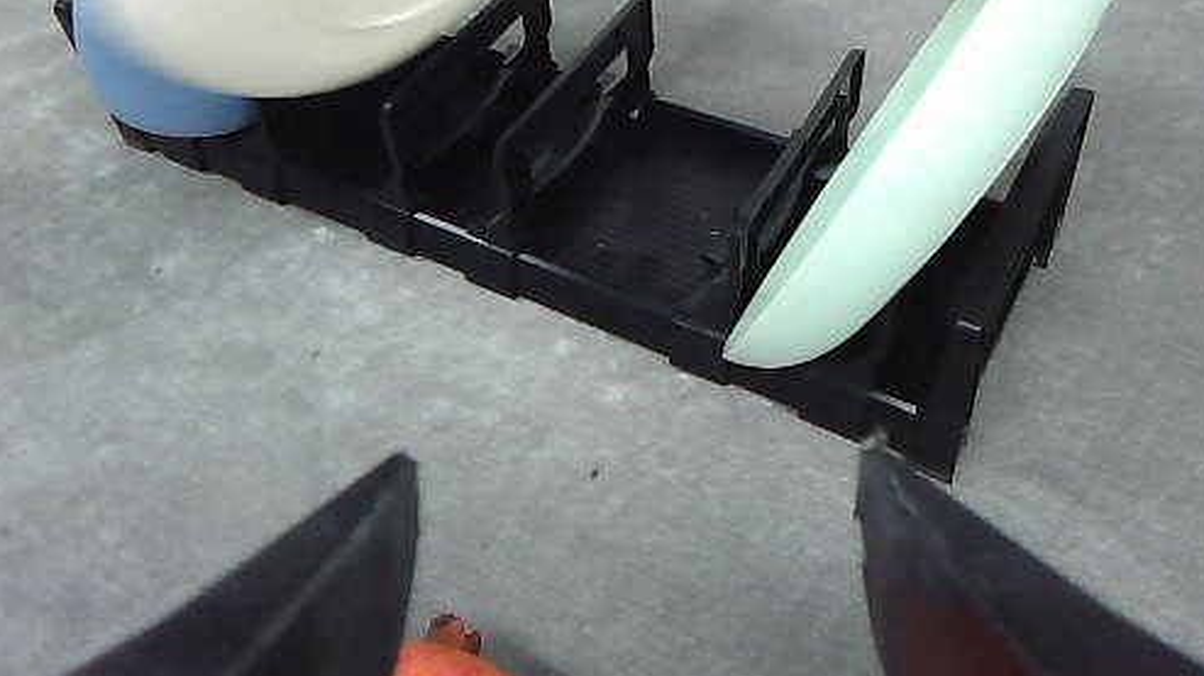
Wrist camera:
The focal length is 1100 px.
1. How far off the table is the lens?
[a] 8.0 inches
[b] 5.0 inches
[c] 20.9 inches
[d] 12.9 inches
d
